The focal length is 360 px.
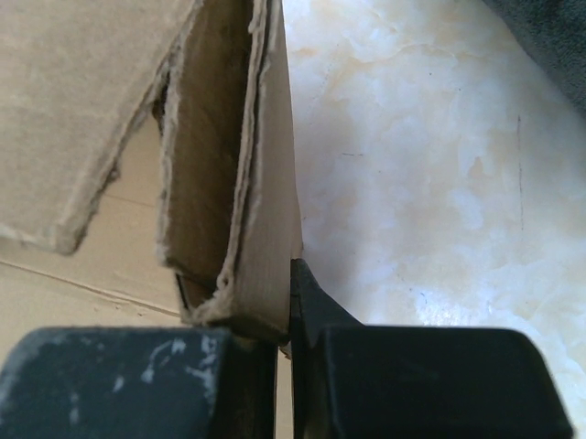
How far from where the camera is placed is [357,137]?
0.223 m

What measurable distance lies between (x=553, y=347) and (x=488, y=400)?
0.206m

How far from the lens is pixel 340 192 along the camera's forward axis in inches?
8.67

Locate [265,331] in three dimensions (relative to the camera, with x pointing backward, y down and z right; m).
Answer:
(-0.077, 0.023, -0.006)

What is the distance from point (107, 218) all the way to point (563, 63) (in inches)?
10.08

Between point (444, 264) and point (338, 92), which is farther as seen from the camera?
point (338, 92)

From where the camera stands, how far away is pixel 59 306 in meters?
0.234

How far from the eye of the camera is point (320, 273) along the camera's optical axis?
0.216m

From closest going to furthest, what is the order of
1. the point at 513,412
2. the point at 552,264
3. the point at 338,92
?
the point at 513,412
the point at 552,264
the point at 338,92

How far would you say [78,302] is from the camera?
0.761ft

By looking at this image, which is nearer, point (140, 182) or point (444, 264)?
point (444, 264)

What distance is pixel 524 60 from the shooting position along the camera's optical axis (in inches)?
8.26

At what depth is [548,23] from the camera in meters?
0.129

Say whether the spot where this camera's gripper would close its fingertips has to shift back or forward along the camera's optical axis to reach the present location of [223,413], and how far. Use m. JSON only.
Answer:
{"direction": "back", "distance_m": 0.114}

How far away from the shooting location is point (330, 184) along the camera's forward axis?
0.728ft

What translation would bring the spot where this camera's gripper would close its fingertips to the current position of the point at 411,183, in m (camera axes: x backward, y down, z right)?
(-0.064, -0.043, 0.074)

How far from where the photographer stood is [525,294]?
194 millimetres

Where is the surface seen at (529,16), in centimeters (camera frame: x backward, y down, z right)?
(-13.4, -7.8, 8.9)

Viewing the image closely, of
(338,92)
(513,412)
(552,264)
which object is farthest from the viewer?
(338,92)

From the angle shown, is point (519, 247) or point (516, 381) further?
point (519, 247)

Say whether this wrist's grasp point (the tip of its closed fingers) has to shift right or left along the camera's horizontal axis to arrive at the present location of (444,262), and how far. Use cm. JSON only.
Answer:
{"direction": "right", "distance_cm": 9.0}

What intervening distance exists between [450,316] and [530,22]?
5.68 inches

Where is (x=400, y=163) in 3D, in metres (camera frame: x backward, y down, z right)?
(-0.216, -0.036, 0.065)

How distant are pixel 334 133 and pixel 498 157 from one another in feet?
0.317

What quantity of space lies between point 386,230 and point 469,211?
4.8 centimetres

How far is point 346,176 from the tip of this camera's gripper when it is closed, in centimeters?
9.4

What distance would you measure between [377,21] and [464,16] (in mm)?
53
